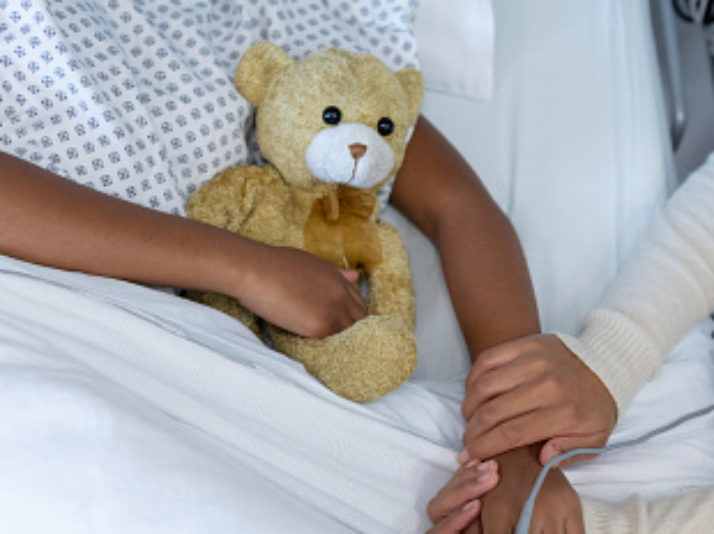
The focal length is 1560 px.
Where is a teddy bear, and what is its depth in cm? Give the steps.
Position in the image: (325, 203)
Opposite edges: (307, 56), (358, 401)
Apparent span = √((358 − 307)² + (401 − 56)²) = 349 px
Physical span ≈ 24.0 cm
Depth = focal length × physical span ÷ apparent span = 1560 × 24.0 ÷ 349 = 107.3 cm
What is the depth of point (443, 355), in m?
1.159
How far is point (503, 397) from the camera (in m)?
1.020
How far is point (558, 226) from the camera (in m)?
1.223
